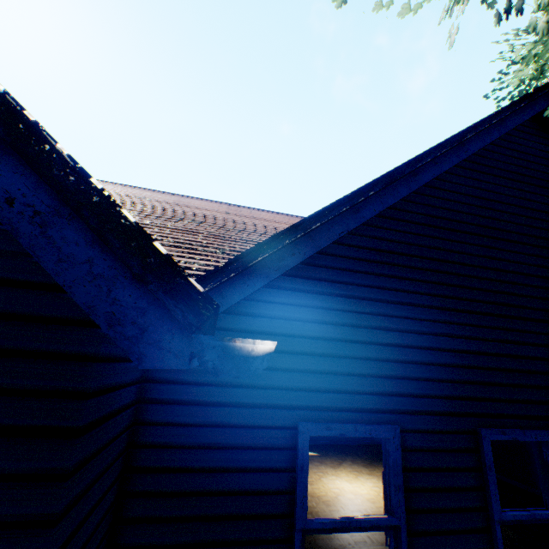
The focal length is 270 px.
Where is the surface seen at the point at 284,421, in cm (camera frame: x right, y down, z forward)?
(9, 136, 254)

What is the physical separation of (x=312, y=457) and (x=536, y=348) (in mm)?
8893

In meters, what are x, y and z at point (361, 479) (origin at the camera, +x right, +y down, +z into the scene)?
(2.63, 6.18, 8.29)

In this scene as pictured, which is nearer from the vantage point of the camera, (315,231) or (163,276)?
(163,276)

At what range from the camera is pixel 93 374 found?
4.44 feet

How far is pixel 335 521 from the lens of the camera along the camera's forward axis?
236 centimetres

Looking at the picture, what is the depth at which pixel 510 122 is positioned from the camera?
4055 millimetres

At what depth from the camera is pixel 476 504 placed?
2701mm

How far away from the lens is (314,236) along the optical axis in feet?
8.98

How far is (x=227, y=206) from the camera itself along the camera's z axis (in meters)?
8.45

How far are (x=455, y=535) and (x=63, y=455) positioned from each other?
3395 millimetres

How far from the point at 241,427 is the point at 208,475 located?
1.43 ft

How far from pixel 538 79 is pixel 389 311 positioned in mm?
6709

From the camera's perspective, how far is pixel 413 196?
375cm

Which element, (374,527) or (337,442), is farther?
(337,442)

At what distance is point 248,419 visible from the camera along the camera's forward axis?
8.13ft

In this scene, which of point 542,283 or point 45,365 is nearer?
point 45,365

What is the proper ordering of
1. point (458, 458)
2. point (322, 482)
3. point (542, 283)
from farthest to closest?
point (322, 482) → point (542, 283) → point (458, 458)

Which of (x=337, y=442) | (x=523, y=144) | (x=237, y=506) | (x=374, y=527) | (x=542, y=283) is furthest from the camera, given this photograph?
(x=337, y=442)

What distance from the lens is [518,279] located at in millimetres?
3721

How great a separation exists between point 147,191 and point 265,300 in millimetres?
6858

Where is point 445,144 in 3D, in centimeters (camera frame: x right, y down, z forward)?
(215, -163, 345)

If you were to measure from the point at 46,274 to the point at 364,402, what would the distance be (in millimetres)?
2798
